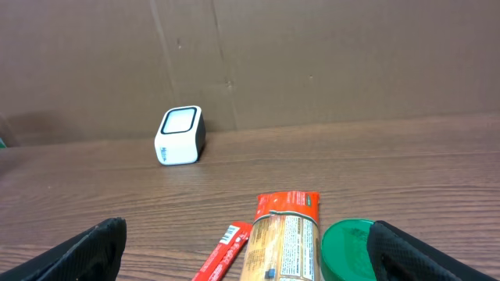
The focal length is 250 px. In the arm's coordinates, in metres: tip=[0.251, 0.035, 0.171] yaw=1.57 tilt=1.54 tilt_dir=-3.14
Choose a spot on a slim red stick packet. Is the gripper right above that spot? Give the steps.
Slim red stick packet: at (214, 268)
Going straight down, the gripper lands: below the image
Gap right in the image: about -0.064 m
Gap up in the image: about 0.118 m
Image right, in the arm's axes = (cos(yaw), sin(yaw)) = (cos(1.57), sin(1.57)) = (0.001, 1.000)
Image up, in the arm's axes = (-sin(yaw), cos(yaw)) = (-1.000, 0.001)
Move = gap right * image right + gap up * image up = -0.064 * (0.001, 1.000) + 0.118 * (-1.000, 0.001) = (-0.118, -0.064) m
New position = tip + move = (0.251, 0.035) + (-0.118, -0.064) = (0.133, -0.029) m
Length of the move = sqrt((-0.118)^2 + (-0.064)^2) = 0.134 m
Lined up (within 0.02 m)? 0.134 >= 0.02, so no
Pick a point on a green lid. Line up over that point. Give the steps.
Green lid: at (346, 264)
Going straight down, the gripper lands: below the image
Gap right in the image: about 0.057 m
Gap up in the image: about 0.053 m
Image right, in the arm's axes = (cos(yaw), sin(yaw)) = (cos(1.57), sin(1.57)) = (0.001, 1.000)
Image up, in the arm's axes = (-sin(yaw), cos(yaw)) = (-1.000, 0.001)
Move = gap right * image right + gap up * image up = 0.057 * (0.001, 1.000) + 0.053 * (-1.000, 0.001) = (-0.053, 0.057) m
New position = tip + move = (0.251, 0.035) + (-0.053, 0.057) = (0.198, 0.092) m
Length of the move = sqrt((-0.053)^2 + 0.057^2) = 0.078 m
Lined up already (within 0.02 m)? 0.078 >= 0.02, so no
